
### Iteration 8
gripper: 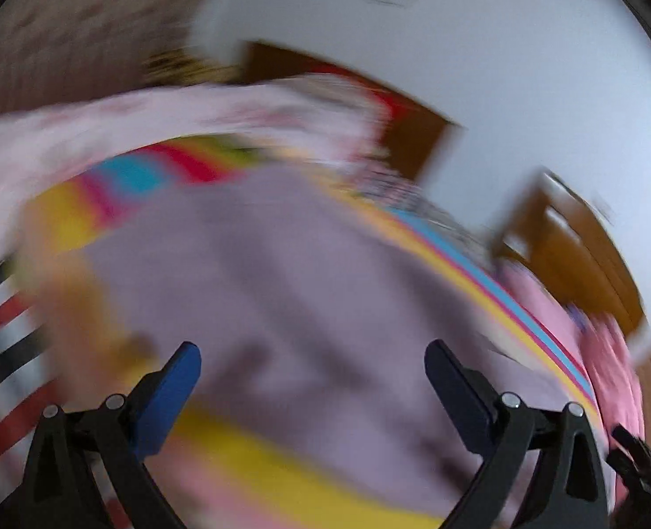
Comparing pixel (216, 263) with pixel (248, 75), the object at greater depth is pixel (248, 75).

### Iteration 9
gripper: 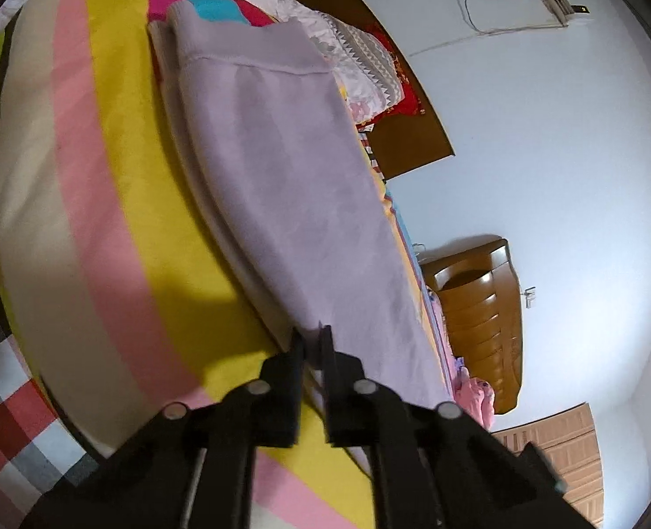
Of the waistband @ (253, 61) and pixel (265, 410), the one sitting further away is the waistband @ (253, 61).
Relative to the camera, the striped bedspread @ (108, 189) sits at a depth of 7.0 cm.
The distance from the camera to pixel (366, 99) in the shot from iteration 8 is 109.8 cm.
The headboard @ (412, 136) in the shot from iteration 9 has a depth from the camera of 140.3 cm.

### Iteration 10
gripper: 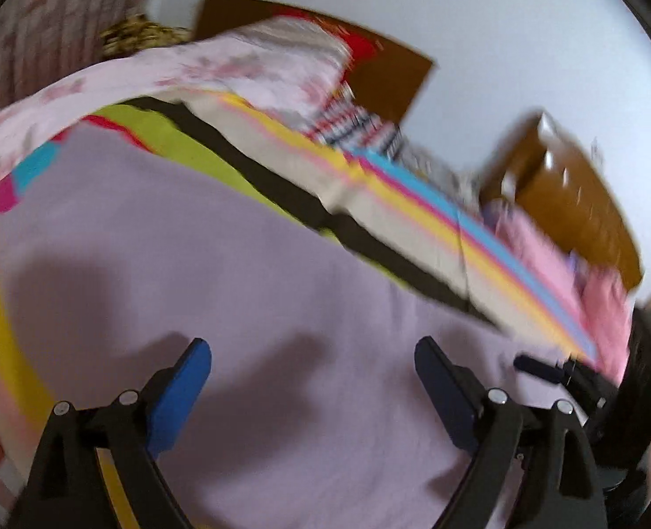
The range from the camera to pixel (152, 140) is 19.8 cm.
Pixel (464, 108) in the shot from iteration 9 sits 125.3 cm from the camera.
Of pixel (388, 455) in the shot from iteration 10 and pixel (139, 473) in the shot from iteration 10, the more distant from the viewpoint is pixel (388, 455) in the shot from iteration 10.

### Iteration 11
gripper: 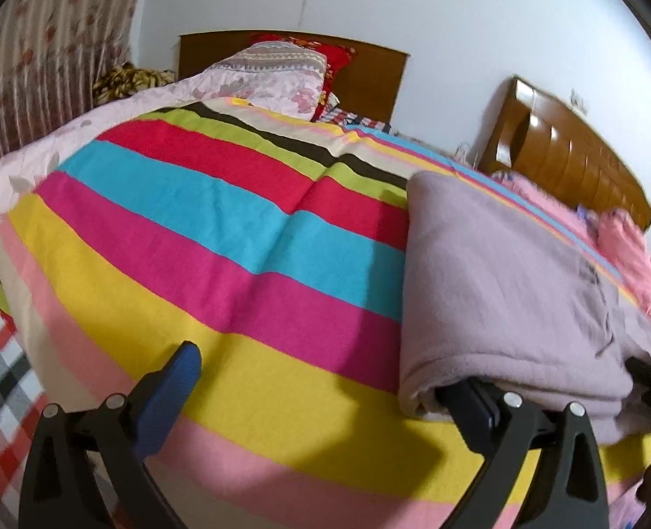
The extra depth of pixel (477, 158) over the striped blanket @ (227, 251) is 123.8 cm.
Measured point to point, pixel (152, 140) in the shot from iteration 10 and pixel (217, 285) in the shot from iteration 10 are 16.9 cm apart.
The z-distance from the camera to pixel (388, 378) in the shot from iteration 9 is 19.6 cm.
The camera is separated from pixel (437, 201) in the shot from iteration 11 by 17.7 cm.
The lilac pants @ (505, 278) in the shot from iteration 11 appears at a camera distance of 12.9 cm.
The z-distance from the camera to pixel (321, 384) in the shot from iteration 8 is 16.8 cm.
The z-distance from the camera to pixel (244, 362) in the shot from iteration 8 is 16.0 cm.
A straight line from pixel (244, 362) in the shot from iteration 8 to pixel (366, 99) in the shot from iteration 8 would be 127.7 cm long.
